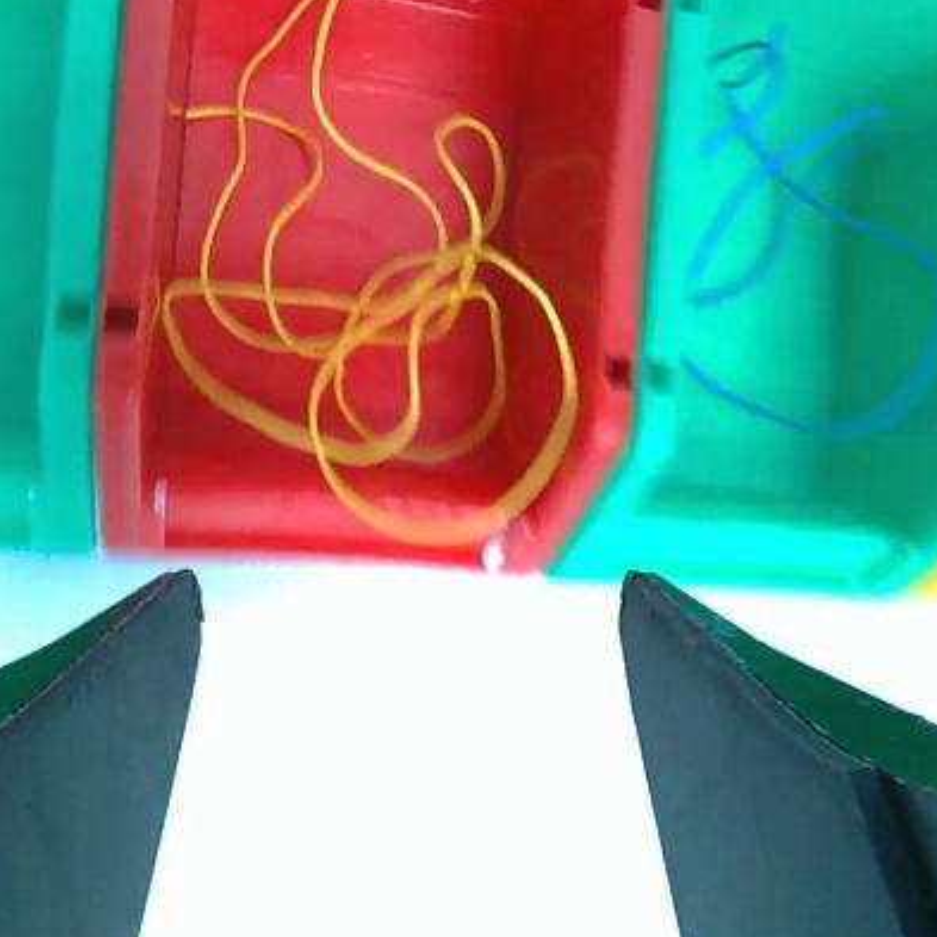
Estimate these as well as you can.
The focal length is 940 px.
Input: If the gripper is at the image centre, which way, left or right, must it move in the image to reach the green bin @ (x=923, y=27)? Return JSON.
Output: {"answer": "right"}
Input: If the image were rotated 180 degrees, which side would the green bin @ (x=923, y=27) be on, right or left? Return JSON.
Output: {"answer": "left"}
